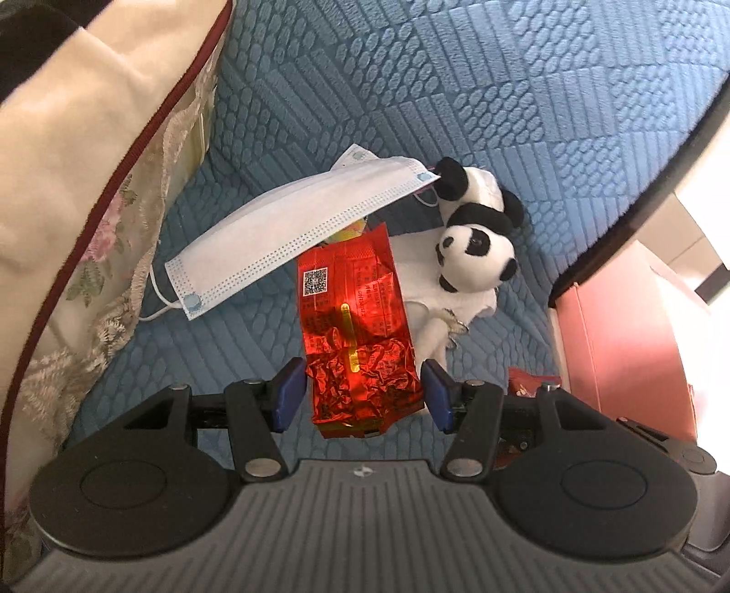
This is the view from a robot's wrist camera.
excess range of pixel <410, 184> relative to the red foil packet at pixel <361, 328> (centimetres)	6.6
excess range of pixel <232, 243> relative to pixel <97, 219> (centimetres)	7.3
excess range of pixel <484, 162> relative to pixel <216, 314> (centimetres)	5.5
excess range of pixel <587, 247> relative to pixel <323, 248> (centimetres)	10.3
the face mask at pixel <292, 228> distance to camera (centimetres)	20.3
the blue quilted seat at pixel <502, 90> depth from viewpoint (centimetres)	19.8
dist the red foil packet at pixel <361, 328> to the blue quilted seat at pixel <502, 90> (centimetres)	19.1
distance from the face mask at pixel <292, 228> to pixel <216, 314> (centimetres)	7.2
